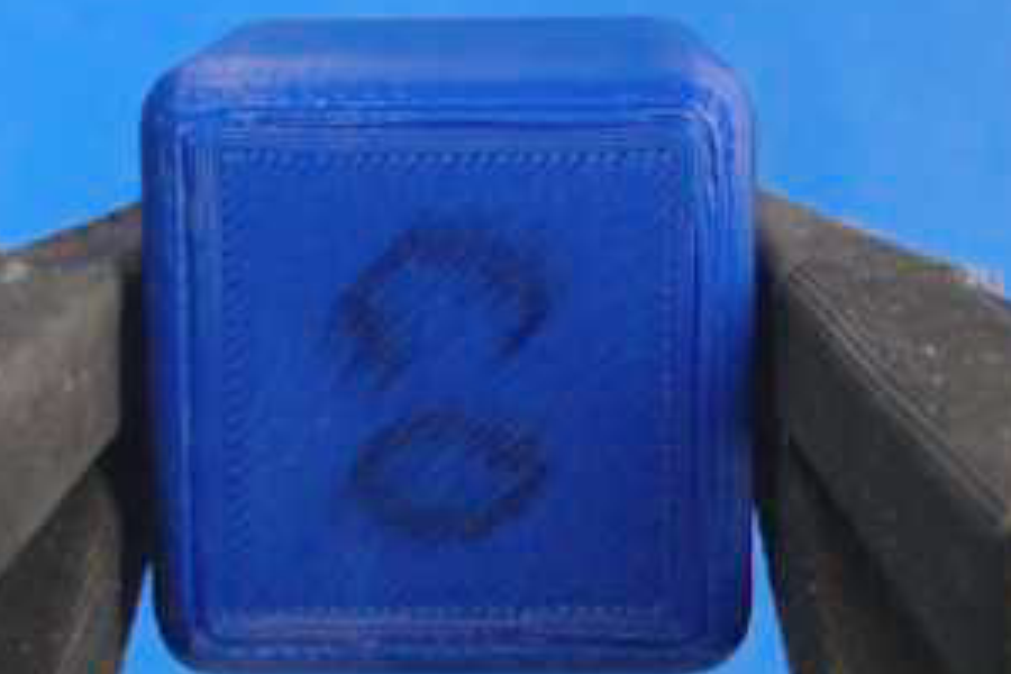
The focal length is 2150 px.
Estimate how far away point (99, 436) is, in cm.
13.2
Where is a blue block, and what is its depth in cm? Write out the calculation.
Position in the image: (446, 244)
Edge pixels: (149, 347), (749, 347)
Size in pixels = 749 − 149 = 600 px
Real size ≈ 3.8 cm
Depth = focal length × real size / size in pixels = 2150 × 3.8 / 600 = 13.6 cm
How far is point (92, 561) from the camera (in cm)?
13.8
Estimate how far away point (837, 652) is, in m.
0.131
